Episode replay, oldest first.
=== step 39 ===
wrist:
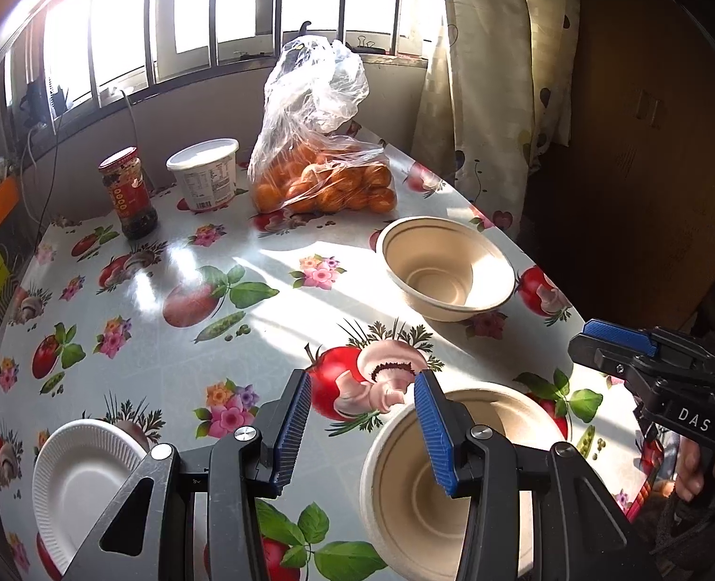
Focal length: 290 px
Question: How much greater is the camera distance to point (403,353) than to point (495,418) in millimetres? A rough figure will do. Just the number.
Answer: 80

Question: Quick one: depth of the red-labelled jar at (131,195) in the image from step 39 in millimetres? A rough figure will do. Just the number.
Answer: 309

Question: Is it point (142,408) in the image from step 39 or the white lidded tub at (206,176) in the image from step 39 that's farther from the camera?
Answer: white lidded tub at (206,176) in the image from step 39

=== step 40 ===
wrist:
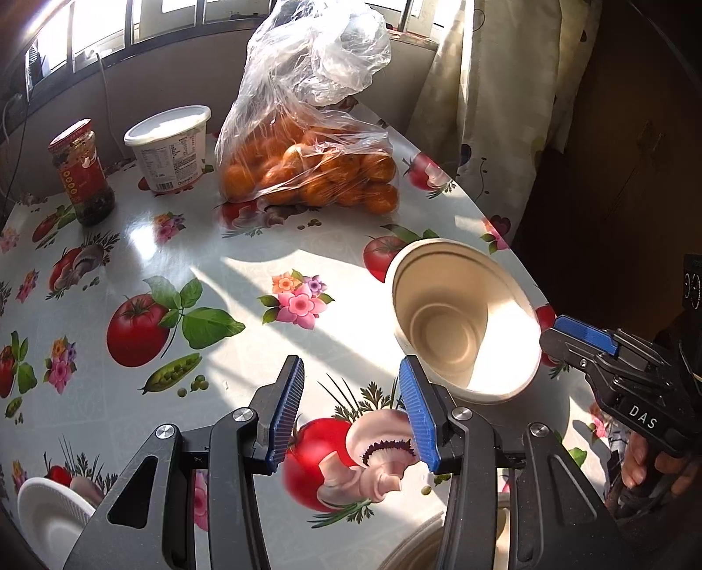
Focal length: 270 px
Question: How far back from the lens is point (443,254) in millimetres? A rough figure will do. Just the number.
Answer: 207

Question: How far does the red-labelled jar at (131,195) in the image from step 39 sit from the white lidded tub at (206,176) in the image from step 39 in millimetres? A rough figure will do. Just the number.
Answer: 122

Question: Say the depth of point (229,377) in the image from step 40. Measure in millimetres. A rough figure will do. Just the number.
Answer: 169

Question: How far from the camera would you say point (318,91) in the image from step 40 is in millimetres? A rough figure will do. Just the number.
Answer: 207

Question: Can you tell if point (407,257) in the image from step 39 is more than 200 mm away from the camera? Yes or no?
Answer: yes

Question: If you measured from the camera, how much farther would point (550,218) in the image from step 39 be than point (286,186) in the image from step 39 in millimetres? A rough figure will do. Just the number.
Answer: 445

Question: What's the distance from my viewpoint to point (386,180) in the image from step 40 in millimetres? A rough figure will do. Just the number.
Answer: 271

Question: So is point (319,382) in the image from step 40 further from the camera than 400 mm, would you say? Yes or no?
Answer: no

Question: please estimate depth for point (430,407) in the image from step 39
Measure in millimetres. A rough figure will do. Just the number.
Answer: 90

